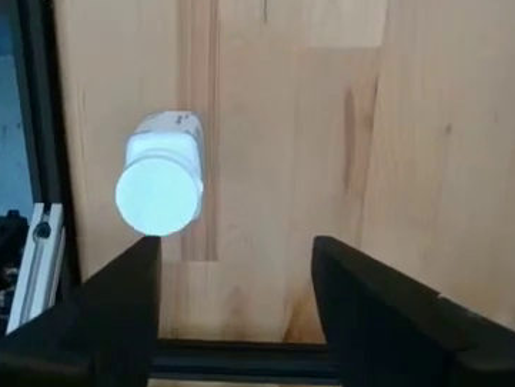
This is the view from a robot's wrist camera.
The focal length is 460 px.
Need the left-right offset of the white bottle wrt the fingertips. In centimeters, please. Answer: left by 3.1
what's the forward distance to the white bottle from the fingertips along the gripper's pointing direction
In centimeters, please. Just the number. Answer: 10.5
